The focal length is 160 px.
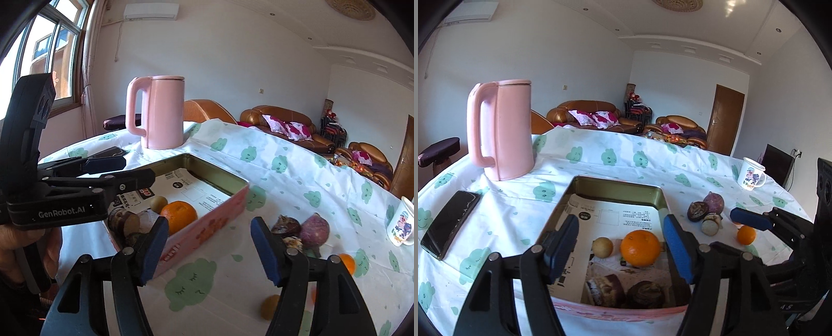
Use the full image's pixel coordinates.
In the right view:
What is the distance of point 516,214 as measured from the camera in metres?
0.20

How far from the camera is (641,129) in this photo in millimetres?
3724

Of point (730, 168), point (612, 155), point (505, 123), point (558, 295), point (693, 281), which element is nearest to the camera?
point (693, 281)

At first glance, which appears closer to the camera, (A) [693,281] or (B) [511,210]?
(A) [693,281]

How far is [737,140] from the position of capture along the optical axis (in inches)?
135.68

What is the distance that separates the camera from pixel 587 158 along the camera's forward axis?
0.43 meters

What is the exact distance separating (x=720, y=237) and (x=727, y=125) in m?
4.56

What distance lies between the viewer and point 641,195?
27.3cm

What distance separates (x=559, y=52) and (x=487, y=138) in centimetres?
286.6

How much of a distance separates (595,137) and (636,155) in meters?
0.13

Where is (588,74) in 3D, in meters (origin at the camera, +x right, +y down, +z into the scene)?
(-0.695, -2.205, 2.833)

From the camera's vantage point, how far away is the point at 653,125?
3.62 m

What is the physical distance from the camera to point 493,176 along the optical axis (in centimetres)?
26.6

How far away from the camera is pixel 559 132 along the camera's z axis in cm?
43.4

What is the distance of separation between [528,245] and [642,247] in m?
0.14

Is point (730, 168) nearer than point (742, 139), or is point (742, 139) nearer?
point (730, 168)

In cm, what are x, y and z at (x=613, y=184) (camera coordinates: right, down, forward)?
(-1.2, 1.2, 26.5)
